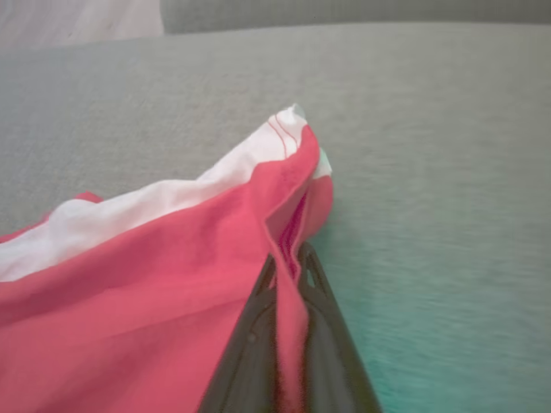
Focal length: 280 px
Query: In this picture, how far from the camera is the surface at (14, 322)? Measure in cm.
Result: 14.3
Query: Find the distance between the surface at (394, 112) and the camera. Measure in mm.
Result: 163
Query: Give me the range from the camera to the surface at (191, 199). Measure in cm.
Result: 15.3
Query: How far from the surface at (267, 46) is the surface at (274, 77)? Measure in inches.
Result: 1.4
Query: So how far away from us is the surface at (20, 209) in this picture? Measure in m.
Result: 0.195
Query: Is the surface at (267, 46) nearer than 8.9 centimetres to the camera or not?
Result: no
